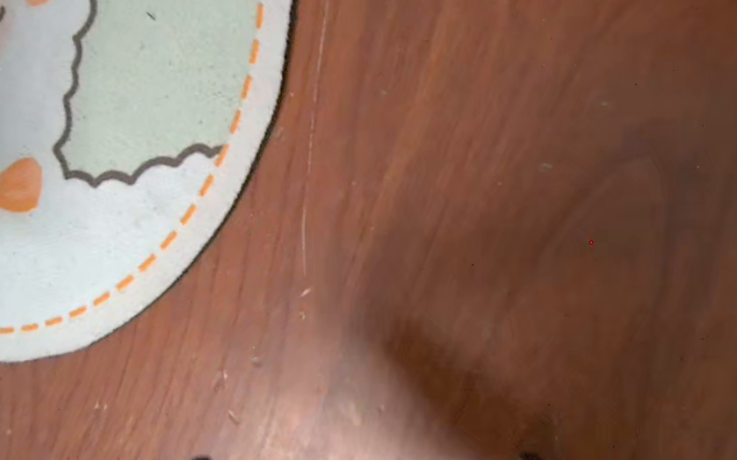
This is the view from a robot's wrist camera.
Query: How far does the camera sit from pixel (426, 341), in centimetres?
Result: 12.7 centimetres
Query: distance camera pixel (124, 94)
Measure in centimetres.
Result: 14.2 centimetres
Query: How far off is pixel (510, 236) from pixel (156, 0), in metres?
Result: 0.097 metres
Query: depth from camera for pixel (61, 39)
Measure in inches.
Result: 5.8 inches
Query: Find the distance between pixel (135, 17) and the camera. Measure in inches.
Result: 5.5 inches
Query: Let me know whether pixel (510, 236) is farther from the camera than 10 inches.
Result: no
